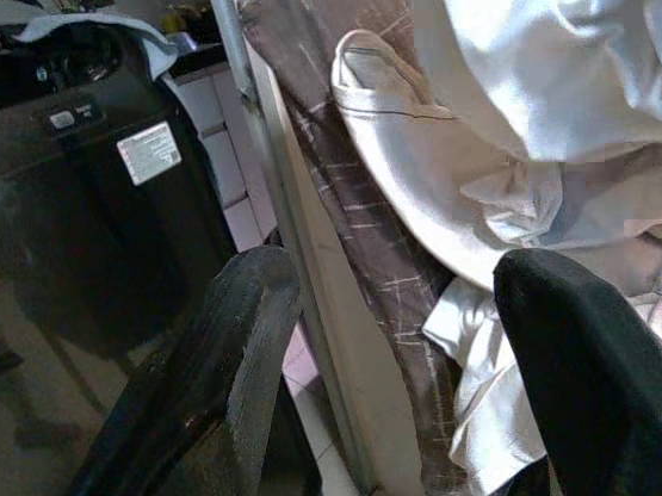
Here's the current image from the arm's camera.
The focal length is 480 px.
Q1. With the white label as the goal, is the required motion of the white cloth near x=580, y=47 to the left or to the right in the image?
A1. Left

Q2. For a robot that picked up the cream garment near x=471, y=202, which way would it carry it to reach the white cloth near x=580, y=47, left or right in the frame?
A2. Right

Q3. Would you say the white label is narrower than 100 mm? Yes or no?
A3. Yes

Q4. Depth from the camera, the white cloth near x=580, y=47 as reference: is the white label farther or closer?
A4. Farther

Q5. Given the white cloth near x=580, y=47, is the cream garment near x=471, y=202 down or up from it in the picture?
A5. Down

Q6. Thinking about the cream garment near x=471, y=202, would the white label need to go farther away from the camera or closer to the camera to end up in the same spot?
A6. Closer

